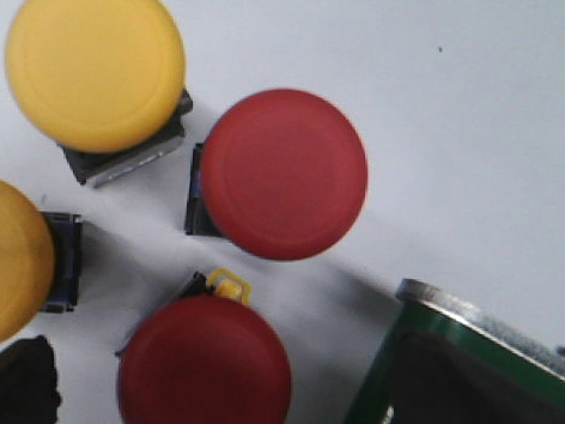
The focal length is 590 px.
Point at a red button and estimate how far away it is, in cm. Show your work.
Position in the image: (205, 381)
Endpoints: (119, 386), (290, 386)
Size in pixels = 290 - 119 = 171 px
Actual size ≈ 3.7 cm
Depth = focal length · actual size / size in pixels = 590 · 3.7 / 171 = 12.8 cm
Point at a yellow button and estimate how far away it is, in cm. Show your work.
Position in the image: (93, 58)
Endpoints: (6, 64), (183, 64)
Size in pixels = 183 - 6 = 177 px
Actual size ≈ 3.7 cm
Depth = focal length · actual size / size in pixels = 590 · 3.7 / 177 = 12.3 cm
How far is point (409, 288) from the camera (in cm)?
14.7
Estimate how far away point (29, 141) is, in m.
0.197
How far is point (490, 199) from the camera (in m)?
0.215
